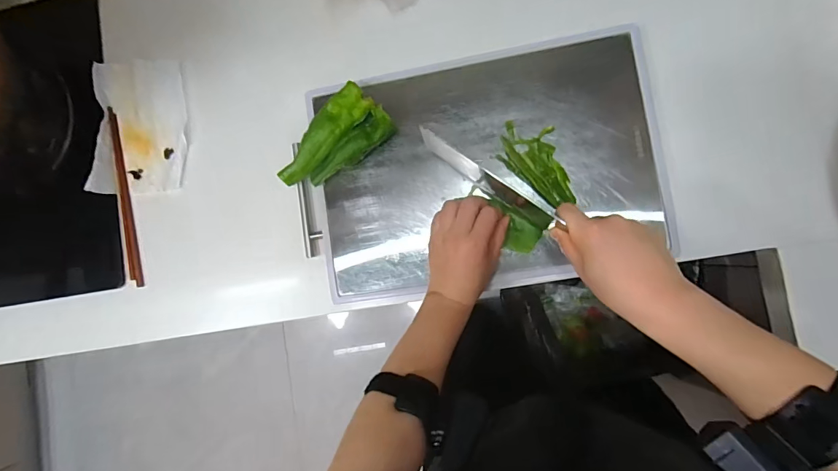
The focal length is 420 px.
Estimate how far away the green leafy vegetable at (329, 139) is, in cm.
51.9
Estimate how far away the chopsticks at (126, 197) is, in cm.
59.3
